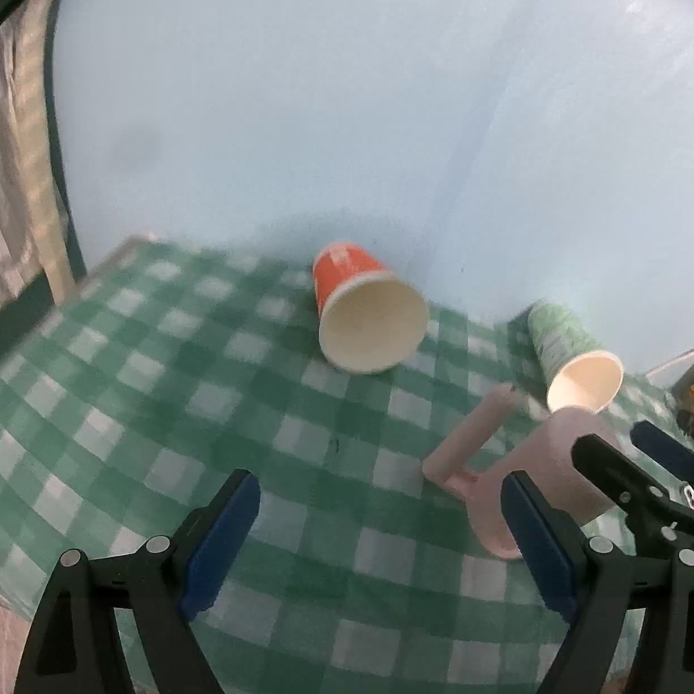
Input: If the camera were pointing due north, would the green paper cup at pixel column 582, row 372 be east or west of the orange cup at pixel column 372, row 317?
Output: east
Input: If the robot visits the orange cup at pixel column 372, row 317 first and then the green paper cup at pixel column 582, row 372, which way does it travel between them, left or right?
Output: right
